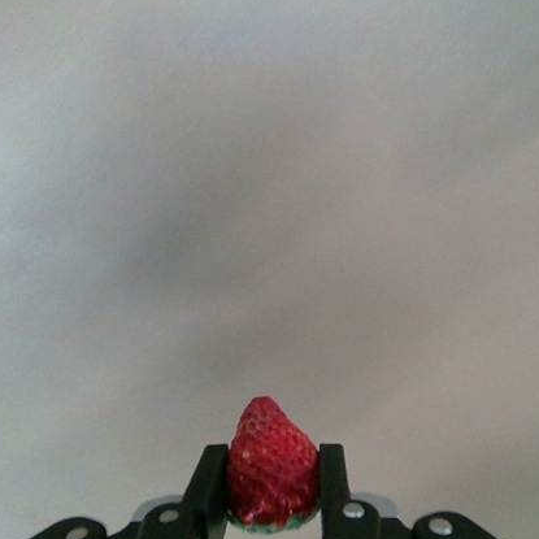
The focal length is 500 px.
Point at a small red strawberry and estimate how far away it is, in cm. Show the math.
Location: (273, 459)
Edge pixels: (273, 400), (273, 530)
Apparent span = 530 - 400 = 130 px
Physical span ≈ 3.9 cm
Distance from the camera = focal length * physical span / apparent span = 500 * 3.9 / 130 = 15.0 cm
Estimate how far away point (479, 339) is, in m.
0.337
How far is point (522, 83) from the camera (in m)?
0.249
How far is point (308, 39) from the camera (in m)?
0.231
